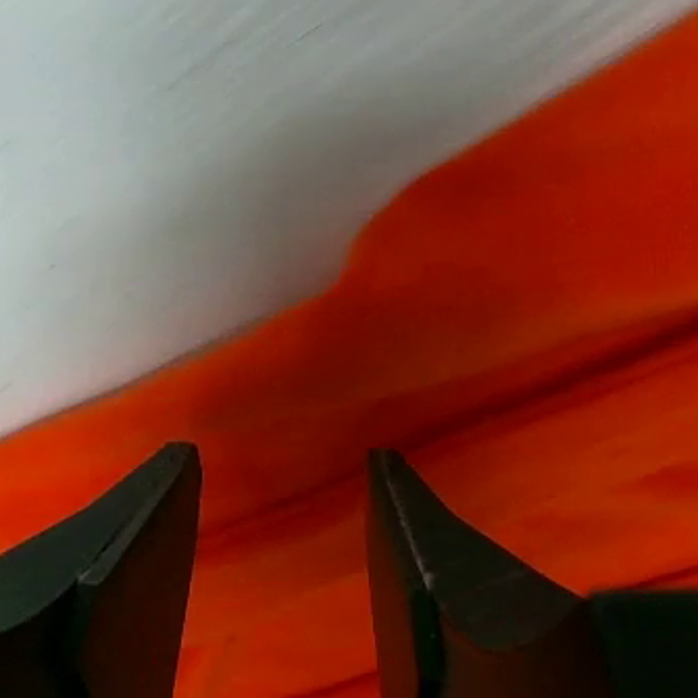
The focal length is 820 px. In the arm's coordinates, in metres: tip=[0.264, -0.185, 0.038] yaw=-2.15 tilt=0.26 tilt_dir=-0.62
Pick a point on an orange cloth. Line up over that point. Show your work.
Orange cloth: at (657, 384)
Going straight down, the gripper lands at: (280, 399)
Error right in the picture ≈ 0.073 m
Error up in the picture ≈ 0.006 m
Picture right, in the arm's axes = (cos(yaw), sin(yaw)) = (cos(-2.15), sin(-2.15)) = (-0.547, -0.837)
Picture up, in the arm's axes = (-sin(yaw), cos(yaw)) = (0.837, -0.547)
Move = error right * picture right + error up * picture up = 0.073 * (-0.547, -0.837) + 0.006 * (0.837, -0.547) = (-0.035, -0.064) m
Goal = tip + move = (0.264, -0.185) + (-0.035, -0.064) = (0.229, -0.249) m
Distance to move = sqrt((-0.035)^2 + (-0.064)^2) = 0.073 m
Lined up before moving (within 0.02 m)? 0.073 >= 0.02, so no
